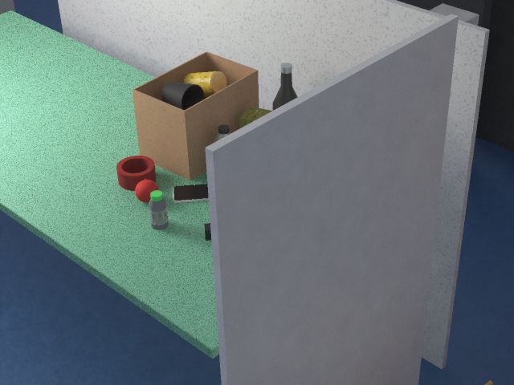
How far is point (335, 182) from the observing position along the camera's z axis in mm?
1946

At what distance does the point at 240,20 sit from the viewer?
9.582 feet

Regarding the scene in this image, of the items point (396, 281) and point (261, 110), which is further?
point (261, 110)

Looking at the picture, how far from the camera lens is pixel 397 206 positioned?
7.218ft

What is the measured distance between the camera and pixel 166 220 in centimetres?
230.4

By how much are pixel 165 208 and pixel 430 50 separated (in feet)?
2.512

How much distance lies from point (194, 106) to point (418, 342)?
949 mm

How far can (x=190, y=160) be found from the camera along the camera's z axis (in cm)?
245.8

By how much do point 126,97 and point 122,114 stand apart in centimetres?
10.9

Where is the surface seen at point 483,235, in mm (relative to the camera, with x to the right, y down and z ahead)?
(893, 170, 3550)

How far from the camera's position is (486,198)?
12.324 ft

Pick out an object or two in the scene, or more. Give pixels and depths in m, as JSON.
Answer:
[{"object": "bottle", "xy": [158, 211], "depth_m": 2.272}, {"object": "cup", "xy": [182, 95], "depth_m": 2.442}]

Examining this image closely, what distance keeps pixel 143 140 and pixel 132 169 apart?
0.091 m

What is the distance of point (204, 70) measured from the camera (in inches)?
105.29

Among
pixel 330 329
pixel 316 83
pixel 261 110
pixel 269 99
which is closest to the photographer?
pixel 330 329

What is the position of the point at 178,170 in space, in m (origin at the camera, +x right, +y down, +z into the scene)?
(-0.218, -0.061, 2.500)

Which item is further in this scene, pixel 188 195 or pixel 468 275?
pixel 468 275

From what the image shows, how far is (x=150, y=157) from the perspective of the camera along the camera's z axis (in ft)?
8.406
